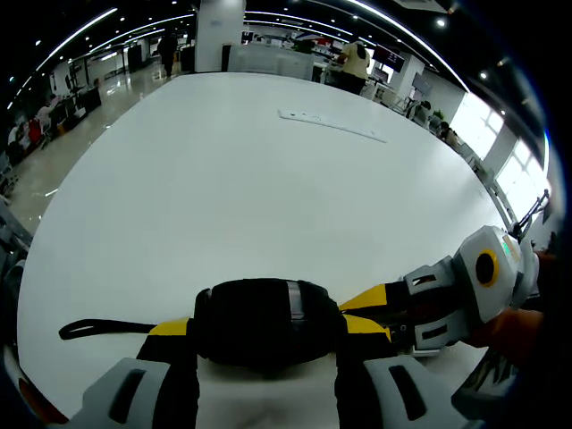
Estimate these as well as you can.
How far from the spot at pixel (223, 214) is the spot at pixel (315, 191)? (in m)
0.118m
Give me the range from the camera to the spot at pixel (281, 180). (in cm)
23.7cm
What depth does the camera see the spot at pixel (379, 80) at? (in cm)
290.6cm
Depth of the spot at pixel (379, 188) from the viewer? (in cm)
27.0cm
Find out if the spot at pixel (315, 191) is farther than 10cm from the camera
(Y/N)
Y
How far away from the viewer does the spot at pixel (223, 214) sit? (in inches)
7.7in
